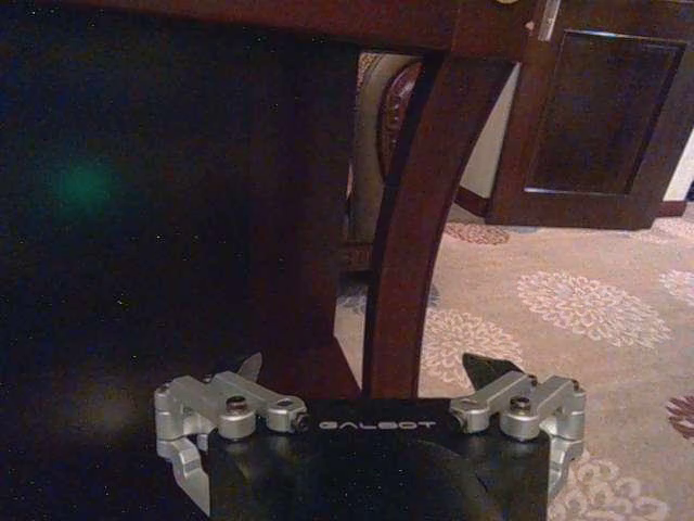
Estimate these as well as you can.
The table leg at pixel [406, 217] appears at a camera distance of 0.445 m.
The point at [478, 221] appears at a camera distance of 1.947 m.
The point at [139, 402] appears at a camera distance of 0.729 m.
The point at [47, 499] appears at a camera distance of 0.581 m.
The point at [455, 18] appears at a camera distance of 0.314 m.
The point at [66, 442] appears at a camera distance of 0.657 m.
